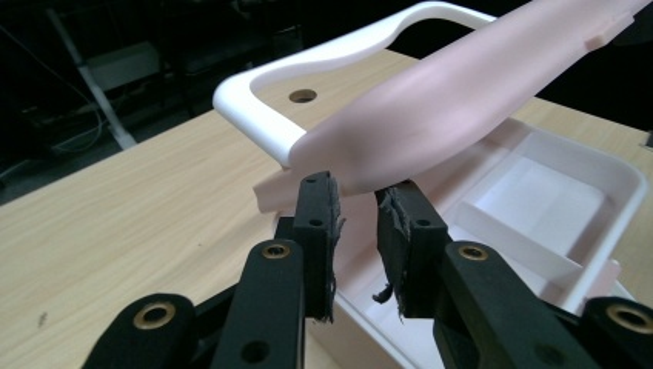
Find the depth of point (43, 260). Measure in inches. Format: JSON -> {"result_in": 14.2}
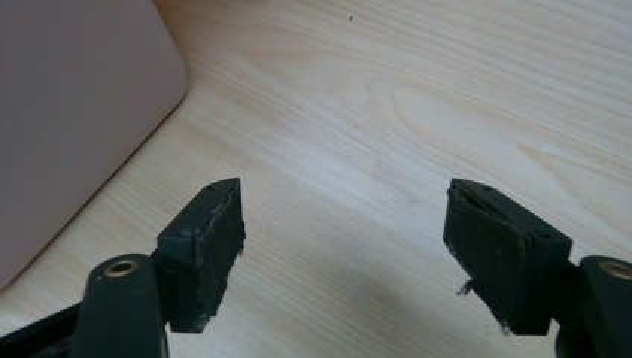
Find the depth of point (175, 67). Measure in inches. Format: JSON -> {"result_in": 6.2}
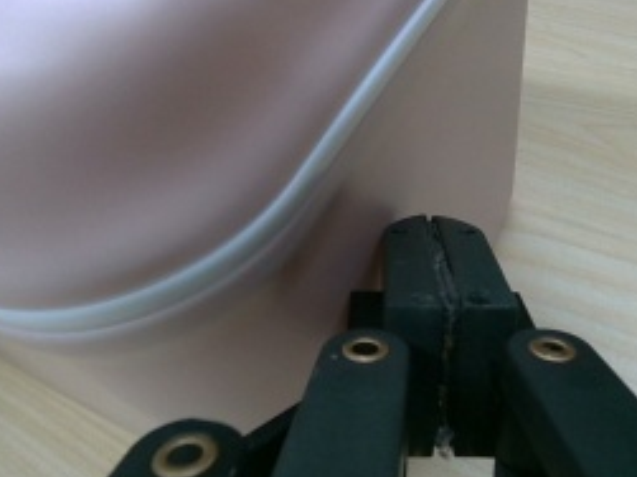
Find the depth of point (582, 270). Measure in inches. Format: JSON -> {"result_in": 7.5}
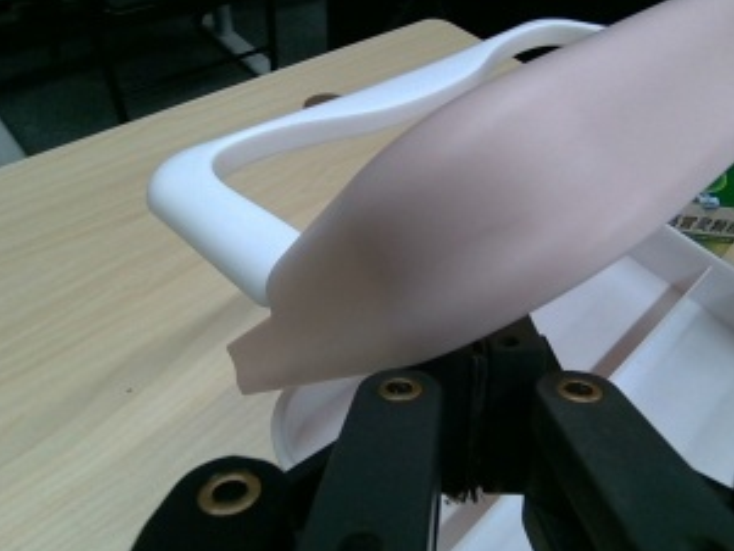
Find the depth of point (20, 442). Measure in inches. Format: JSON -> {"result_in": 12.1}
